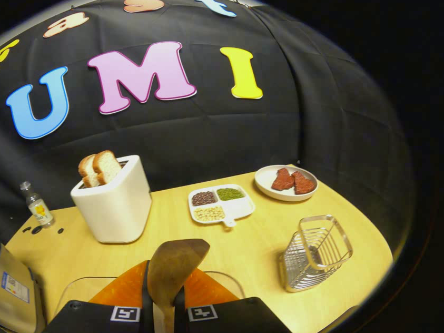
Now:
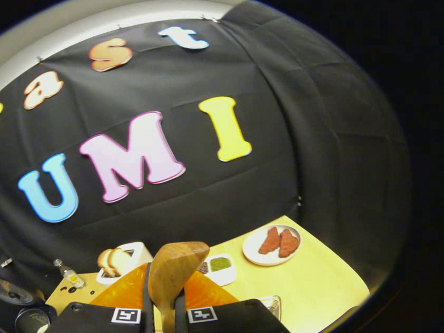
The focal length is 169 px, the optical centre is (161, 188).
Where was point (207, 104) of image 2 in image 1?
[228, 50]
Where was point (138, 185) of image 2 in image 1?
[143, 98]
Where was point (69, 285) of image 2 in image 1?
[34, 223]
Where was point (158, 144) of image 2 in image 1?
[174, 66]
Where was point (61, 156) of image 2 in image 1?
[65, 69]
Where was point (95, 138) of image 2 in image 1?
[107, 54]
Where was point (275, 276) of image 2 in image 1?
[298, 213]
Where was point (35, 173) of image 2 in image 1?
[29, 87]
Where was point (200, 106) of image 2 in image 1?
[221, 49]
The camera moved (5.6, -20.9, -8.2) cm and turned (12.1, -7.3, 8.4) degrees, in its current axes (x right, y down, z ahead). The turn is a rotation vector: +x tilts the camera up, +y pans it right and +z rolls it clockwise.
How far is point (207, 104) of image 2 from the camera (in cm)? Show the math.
Same point in image 1: (228, 50)
Lens distortion: too large to triangulate
Depth by eye ≈ 62.5 cm
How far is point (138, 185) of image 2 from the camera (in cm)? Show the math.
Same point in image 1: (143, 98)
Lens distortion: too large to triangulate
Depth by eye ≈ 66.4 cm
